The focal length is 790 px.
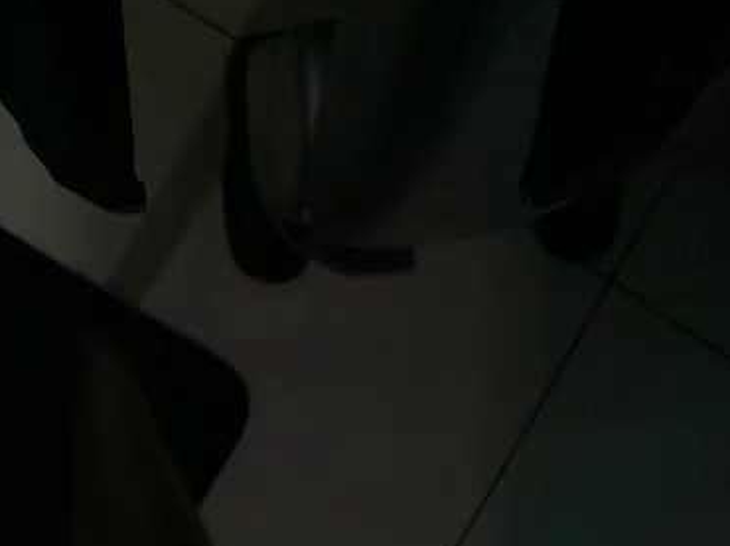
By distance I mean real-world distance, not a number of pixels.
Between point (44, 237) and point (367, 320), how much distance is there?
0.27 meters

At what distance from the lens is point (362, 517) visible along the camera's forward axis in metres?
0.64

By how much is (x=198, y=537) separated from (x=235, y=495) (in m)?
0.42

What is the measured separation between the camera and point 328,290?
2.067ft

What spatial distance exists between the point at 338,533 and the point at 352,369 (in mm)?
135

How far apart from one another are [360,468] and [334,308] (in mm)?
132

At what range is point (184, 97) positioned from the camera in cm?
60.9

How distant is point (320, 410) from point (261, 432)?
51 mm

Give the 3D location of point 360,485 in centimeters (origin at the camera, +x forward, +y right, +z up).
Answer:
(63.8, -0.5, -17.4)

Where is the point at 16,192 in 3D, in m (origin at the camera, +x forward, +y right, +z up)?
(0.589, -0.273, 0.064)

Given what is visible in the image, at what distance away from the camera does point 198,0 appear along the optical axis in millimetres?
611

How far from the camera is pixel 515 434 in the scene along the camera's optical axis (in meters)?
0.66

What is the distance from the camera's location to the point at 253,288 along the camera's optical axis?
0.62 meters

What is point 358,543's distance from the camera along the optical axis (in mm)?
640

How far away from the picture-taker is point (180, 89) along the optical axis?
0.61 meters

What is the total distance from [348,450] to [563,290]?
221 millimetres

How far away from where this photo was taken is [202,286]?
2.007ft

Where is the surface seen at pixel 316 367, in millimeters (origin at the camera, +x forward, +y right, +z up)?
(629, -40, -76)
